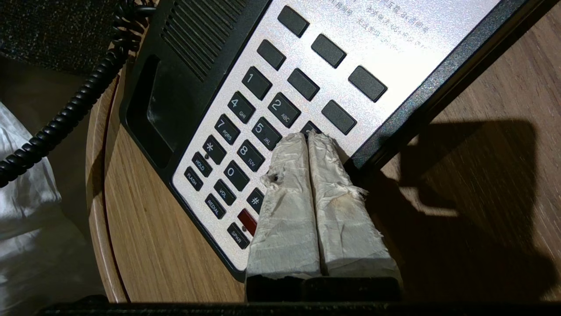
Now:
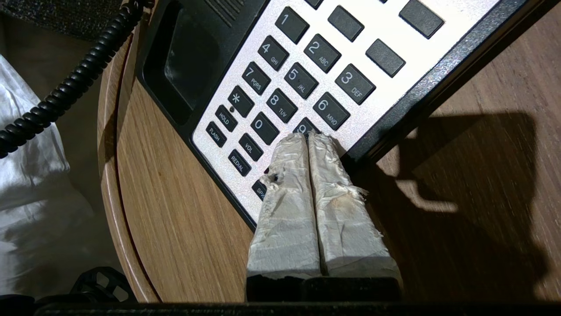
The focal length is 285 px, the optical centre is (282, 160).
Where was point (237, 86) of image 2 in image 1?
[211, 135]
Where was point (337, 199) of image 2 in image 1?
on the gripper
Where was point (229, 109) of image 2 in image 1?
[204, 155]
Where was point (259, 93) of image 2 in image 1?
[230, 143]
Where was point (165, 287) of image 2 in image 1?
out of view
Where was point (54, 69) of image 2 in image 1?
[46, 103]
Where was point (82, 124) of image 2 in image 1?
[74, 154]
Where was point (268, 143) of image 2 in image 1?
[240, 189]
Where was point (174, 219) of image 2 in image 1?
[160, 254]
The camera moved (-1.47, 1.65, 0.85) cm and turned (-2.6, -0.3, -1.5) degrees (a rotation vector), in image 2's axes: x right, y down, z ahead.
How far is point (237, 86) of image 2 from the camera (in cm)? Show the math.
In image 1: (211, 135)
Lens distortion: small
Corrected for the turn = (211, 135) rotated by (2.6, 0.3, 1.5) degrees = (213, 120)
Parallax in y = 120 − 86 = 34 px
Pixels from centre = 120 − 160 = -40 px
Depth = (focal length × move down − pixels from centre × move ahead) / parallax = (285 × 1.65 − (-40) × 0.85) / 34 = (470.25 − (-34)) / 34 = 504.25 / 34 = 14.8 cm
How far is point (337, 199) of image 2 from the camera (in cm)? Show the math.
In image 1: it moves with the camera, so can't triangulate
Depth by eye ≈ 8.7 cm
